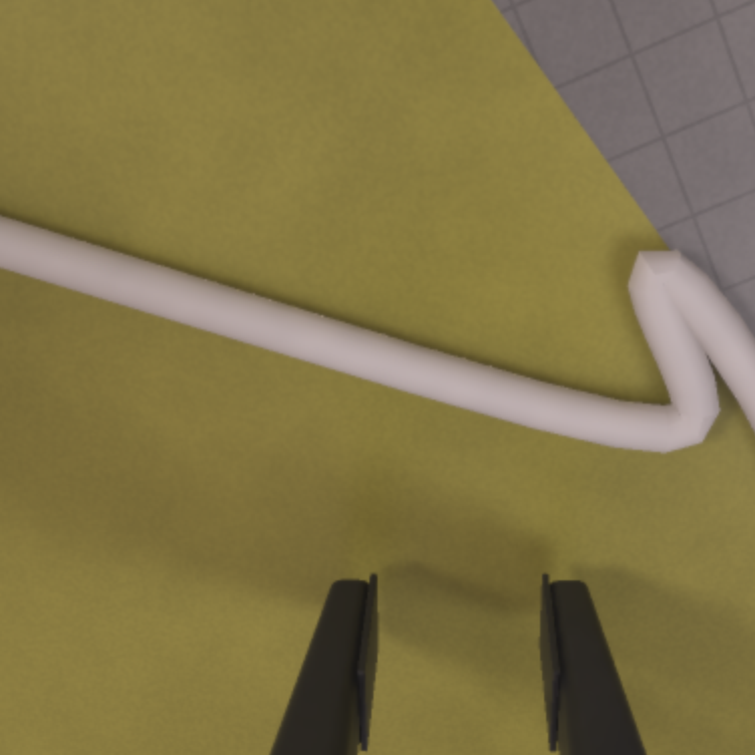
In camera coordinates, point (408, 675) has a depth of 0.17 m.
